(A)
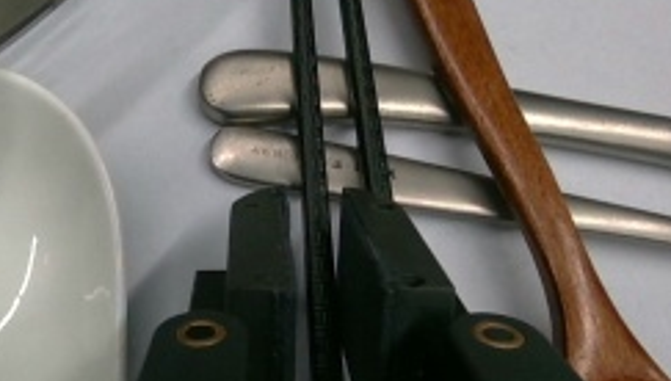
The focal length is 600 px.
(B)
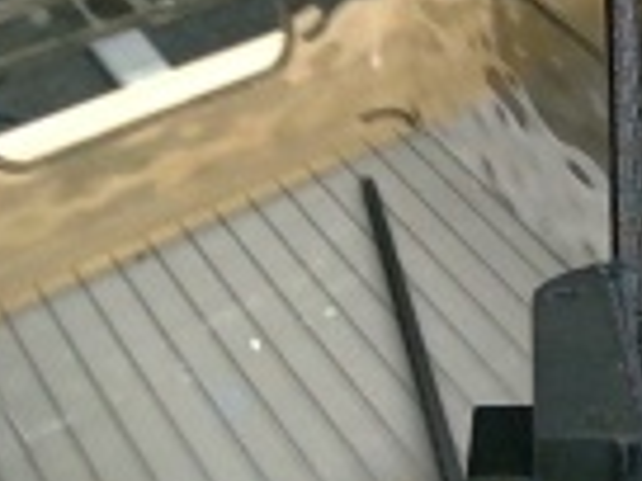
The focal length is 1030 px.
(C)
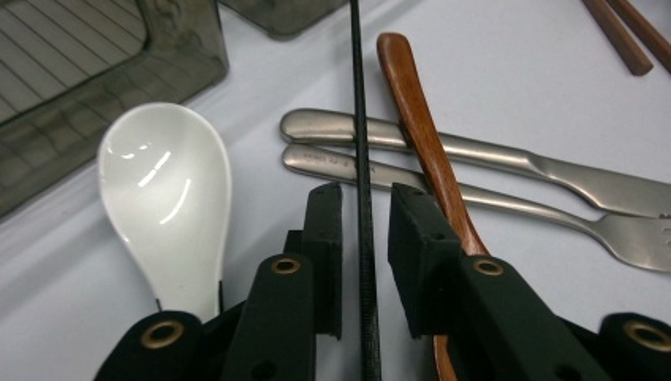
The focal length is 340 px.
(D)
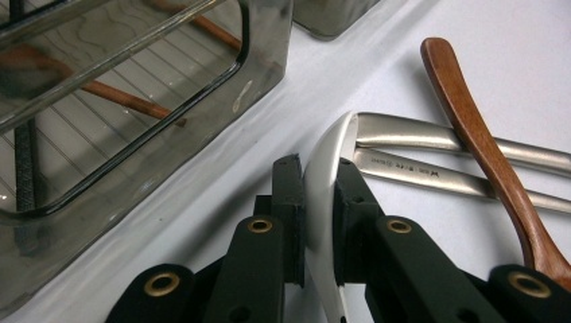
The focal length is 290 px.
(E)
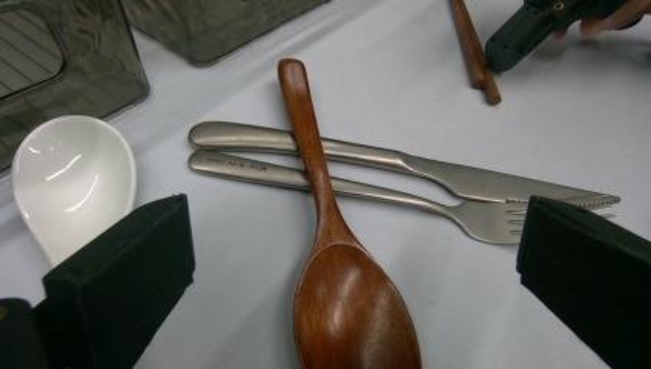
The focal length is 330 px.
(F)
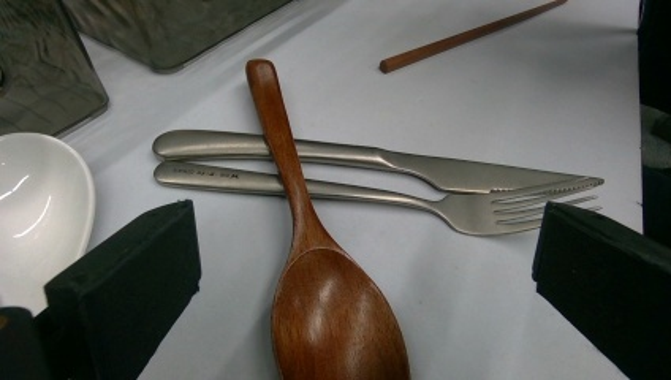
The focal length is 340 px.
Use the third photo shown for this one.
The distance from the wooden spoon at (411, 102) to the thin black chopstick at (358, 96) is 26 mm.
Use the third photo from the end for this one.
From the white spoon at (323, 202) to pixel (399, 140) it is 66 mm.
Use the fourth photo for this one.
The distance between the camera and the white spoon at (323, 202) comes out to 88 mm.
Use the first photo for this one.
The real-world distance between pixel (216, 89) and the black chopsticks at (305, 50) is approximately 22 mm.
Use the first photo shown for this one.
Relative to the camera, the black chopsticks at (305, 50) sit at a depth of 134 mm.
